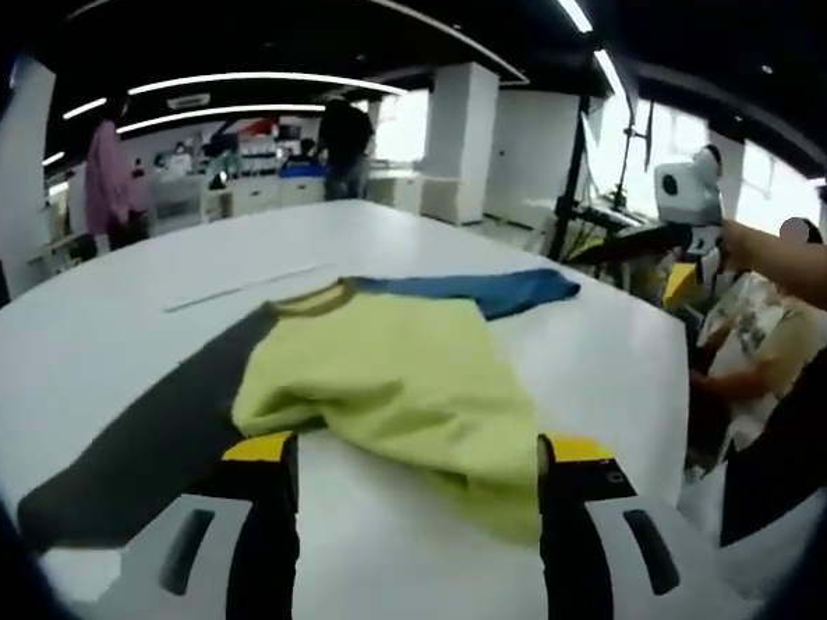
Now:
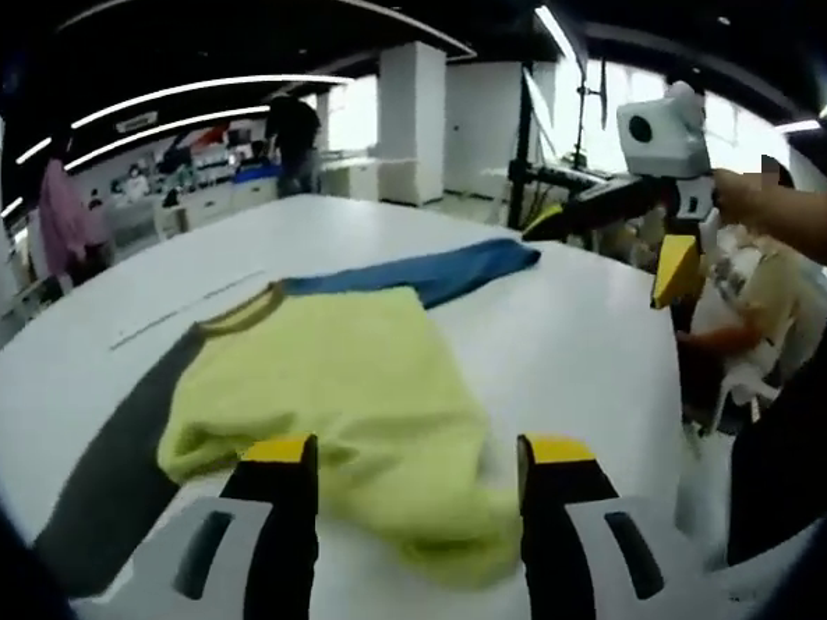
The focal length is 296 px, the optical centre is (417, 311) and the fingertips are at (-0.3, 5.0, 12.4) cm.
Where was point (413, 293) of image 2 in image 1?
[475, 305]
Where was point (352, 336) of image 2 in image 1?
[423, 334]
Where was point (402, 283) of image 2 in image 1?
[464, 296]
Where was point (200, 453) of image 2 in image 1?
[281, 415]
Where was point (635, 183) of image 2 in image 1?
[661, 227]
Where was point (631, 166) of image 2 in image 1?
[660, 213]
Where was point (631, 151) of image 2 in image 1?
[661, 201]
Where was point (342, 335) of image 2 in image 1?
[414, 332]
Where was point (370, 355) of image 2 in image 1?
[441, 352]
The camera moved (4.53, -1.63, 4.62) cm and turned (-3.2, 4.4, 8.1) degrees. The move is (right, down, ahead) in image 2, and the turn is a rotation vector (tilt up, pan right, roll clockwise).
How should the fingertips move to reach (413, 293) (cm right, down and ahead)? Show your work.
Same point in image 1: (475, 305)
Lens distortion: small
With the camera's turn undone = (475, 305) rotated by (3.2, -4.4, -8.1) degrees = (449, 282)
Shift in x = 449 − 413 = 36 px
Pixels from centre = 449 − 417 = 32 px
Depth = (focal length × move right − pixels from centre × move ahead) ÷ shift = (296 × 4.53 − 32 × 4.62) ÷ 36 = (1340.88 − 147.84) ÷ 36 = 1193.04 ÷ 36 = 33.1 cm
Right of the camera = (x − centre x) × depth ÷ focal length = (413 − 417) × 33.1 ÷ 296 = -0.4 cm
Down from the camera = (y − centre y) × depth ÷ focal length = (293 − 311) × 33.1 ÷ 296 = -2.0 cm
From the fingertips = (right, down, depth) − fingertips = (-0.4, -2.0, 33.1) − (-0.3, 5.0, 12.4) = (-0.1, -7.0, 20.7) cm
Between the fingers? no
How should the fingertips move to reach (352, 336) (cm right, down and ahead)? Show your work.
Same point in image 1: (423, 334)
Lens distortion: small
With the camera's turn undone = (423, 334) rotated by (3.2, -4.4, -8.1) degrees = (402, 318)
Shift in x = 402 − 352 = 50 px
Pixels from centre = 402 − 417 = -15 px
Depth = (focal length × move right − pixels from centre × move ahead) ÷ shift = (296 × 4.53 − (-15) × 4.62) ÷ 50 = (1340.88 − (-69.3)) ÷ 50 = 1410.18 ÷ 50 = 28.2 cm
Right of the camera = (x − centre x) × depth ÷ focal length = (352 − 417) × 28.2 ÷ 296 = -6.2 cm
Down from the camera = (y − centre y) × depth ÷ focal length = (336 − 311) × 28.2 ÷ 296 = 2.4 cm
From the fingertips = (right, down, depth) − fingertips = (-6.2, 2.4, 28.2) − (-0.3, 5.0, 12.4) = (-5.9, -2.6, 15.8) cm
Between the fingers? no
